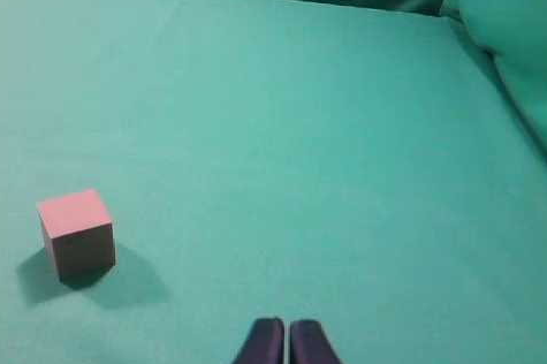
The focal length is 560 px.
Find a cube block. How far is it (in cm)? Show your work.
Position in the image: (75, 232)
Edge pixels: (69, 194), (88, 271)
Apparent span = √((88 - 69)² + (271 - 194)²) = 79 px
Real span ≈ 4.2 cm
Depth = focal length · real span / apparent span = 560 · 4.2 / 79 = 29.8 cm
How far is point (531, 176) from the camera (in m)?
0.40
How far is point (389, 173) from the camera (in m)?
0.40
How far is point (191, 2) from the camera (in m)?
0.62
